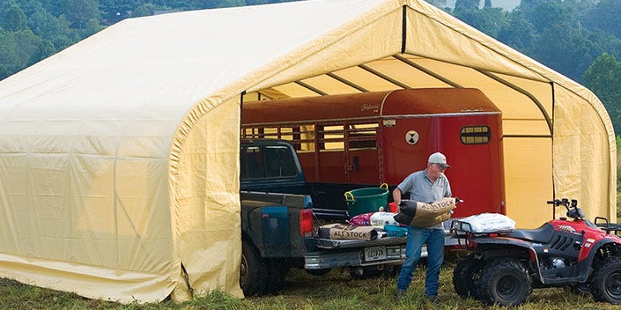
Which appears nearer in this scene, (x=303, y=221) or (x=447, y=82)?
(x=303, y=221)

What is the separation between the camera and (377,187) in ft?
49.3

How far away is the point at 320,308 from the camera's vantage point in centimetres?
1115

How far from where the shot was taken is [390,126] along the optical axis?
14793mm

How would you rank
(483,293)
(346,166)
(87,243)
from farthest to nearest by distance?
(346,166)
(87,243)
(483,293)

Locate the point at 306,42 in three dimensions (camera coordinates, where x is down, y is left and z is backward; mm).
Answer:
(-1292, 41, -12851)

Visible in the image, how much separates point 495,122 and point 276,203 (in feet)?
12.5

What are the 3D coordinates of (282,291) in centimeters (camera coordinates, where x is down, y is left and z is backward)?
(156, 32, -1273)

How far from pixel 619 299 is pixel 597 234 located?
69 centimetres

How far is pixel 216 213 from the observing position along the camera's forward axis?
12.2m

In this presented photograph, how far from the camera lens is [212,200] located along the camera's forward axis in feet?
39.8

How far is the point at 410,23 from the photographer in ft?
44.4

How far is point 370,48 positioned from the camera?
1334cm

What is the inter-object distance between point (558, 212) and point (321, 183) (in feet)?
11.4

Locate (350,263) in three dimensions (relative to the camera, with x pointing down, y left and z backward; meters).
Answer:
(1.17, -0.42, -11.98)

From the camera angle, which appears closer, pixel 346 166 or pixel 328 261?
pixel 328 261

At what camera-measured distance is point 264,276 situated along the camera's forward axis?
12.5m

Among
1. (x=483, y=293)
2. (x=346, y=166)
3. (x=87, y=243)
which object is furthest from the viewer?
(x=346, y=166)

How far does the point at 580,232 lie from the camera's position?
1145 centimetres

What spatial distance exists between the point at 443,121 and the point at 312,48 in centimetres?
242

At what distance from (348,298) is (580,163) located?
5.30 metres

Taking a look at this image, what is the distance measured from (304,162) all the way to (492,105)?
3115 mm
